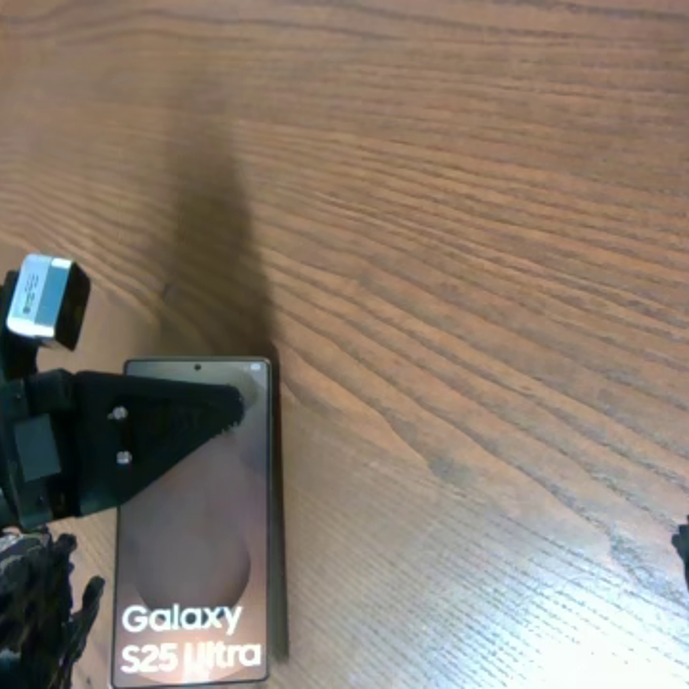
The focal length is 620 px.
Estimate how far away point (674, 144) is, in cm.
22.1
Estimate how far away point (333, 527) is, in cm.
30.2
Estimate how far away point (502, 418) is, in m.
0.253
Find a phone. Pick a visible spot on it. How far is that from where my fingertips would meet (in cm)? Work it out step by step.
Where the fingertips would meet: at (354, 569), depth ≈ 9.5 cm
Phone: at (198, 557), depth ≈ 31.2 cm
Ahead = object depth - fingertip depth = 31.2 - 9.5 = 21.7 cm
Right of the fingertips ≈ -7.9 cm
Down from the fingertips ≈ 7.4 cm
Distance = √(ahead² + right² + down²) = √(21.7² + (-7.9)² + 7.4²) = 24.2 cm
